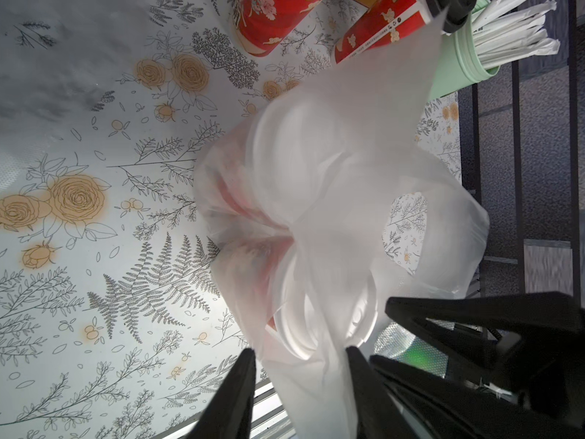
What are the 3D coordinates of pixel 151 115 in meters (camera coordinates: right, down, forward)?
(-0.153, -0.106, 0.270)

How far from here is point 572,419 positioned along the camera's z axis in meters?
0.10

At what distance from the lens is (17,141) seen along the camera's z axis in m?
0.22

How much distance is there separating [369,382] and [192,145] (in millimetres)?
289

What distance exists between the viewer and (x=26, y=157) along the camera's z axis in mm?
221

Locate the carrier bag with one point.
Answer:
(325, 159)

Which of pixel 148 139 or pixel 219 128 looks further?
pixel 219 128

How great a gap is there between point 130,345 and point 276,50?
15.26 inches

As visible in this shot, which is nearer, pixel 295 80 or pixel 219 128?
pixel 219 128

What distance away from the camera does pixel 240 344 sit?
32.4 cm

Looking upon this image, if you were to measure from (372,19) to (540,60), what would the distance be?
50.0 cm

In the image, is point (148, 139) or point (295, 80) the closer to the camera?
point (148, 139)

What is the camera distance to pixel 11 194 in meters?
0.22

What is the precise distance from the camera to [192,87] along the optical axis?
0.29m

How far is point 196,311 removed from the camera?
29.6 cm

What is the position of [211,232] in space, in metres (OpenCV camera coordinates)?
(-0.097, 0.015, 0.298)

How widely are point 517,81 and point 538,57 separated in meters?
0.05

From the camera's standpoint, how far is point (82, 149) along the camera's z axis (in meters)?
0.24
